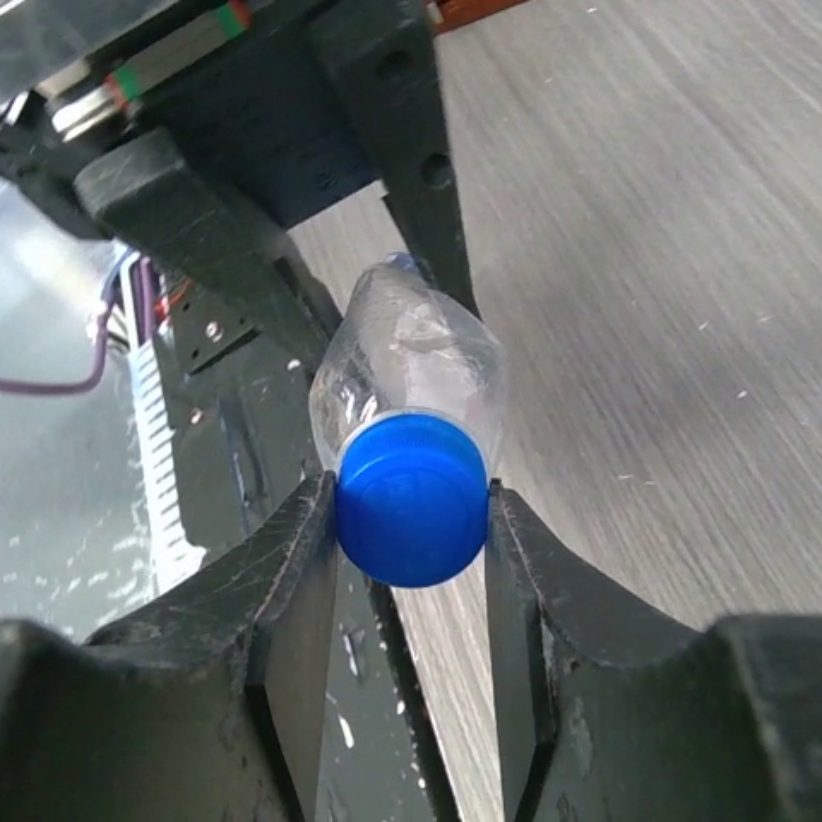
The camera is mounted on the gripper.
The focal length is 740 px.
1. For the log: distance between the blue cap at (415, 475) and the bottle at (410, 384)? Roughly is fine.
33 mm.
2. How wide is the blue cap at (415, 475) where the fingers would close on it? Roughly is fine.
27 mm.
